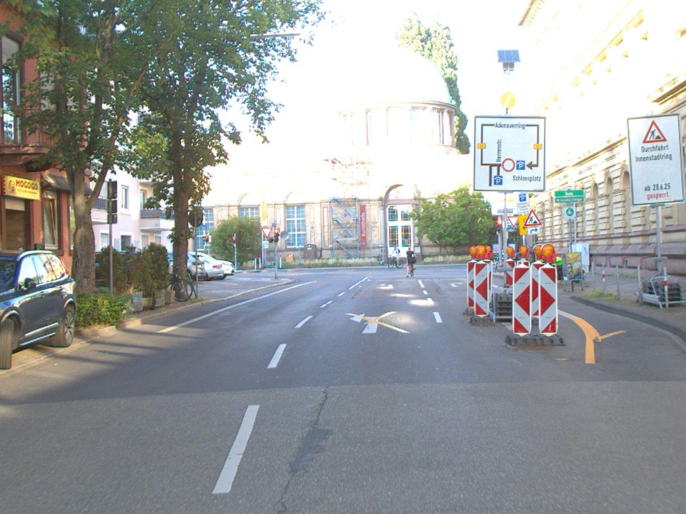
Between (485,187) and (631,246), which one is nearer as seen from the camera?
(485,187)

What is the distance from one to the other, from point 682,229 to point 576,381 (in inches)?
659

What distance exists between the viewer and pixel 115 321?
64.6 ft

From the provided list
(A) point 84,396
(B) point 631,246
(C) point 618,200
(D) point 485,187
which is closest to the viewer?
(A) point 84,396

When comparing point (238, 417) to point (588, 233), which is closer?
point (238, 417)

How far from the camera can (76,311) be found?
1709 centimetres

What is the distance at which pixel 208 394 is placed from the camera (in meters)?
9.59

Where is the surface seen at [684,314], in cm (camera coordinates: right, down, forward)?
(677, 110, 1647)

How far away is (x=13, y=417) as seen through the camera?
354 inches

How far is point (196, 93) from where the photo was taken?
26548 millimetres

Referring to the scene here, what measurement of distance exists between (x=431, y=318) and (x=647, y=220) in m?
18.5

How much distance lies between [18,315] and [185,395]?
5.44 meters

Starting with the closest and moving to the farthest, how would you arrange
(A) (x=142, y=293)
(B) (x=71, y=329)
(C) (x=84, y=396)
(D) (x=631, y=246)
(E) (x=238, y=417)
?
1. (E) (x=238, y=417)
2. (C) (x=84, y=396)
3. (B) (x=71, y=329)
4. (A) (x=142, y=293)
5. (D) (x=631, y=246)

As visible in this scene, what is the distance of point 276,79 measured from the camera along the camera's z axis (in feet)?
103

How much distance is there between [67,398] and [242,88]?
1986 centimetres

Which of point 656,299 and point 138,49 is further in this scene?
point 138,49

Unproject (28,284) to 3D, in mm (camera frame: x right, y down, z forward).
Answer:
(-5179, 426, 14377)

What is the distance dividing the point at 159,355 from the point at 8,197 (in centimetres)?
1245

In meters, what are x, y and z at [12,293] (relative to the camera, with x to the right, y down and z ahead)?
(-5.28, 0.55, 13.99)

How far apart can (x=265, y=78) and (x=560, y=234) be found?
27.1m

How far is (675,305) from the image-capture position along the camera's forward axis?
1866 cm

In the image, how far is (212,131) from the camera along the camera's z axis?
26.5 meters

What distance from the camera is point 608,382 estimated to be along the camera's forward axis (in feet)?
30.9
